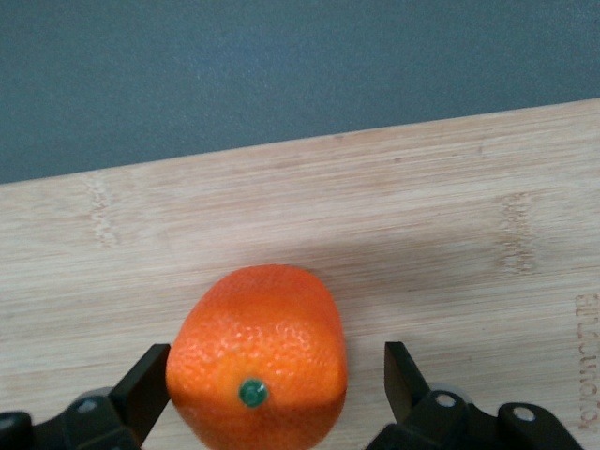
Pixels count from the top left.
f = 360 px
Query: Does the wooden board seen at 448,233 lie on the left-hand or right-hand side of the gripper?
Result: Right
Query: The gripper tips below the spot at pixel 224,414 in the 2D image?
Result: Nope
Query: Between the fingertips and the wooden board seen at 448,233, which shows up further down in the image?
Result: The fingertips
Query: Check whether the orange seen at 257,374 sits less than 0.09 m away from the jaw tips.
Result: Yep
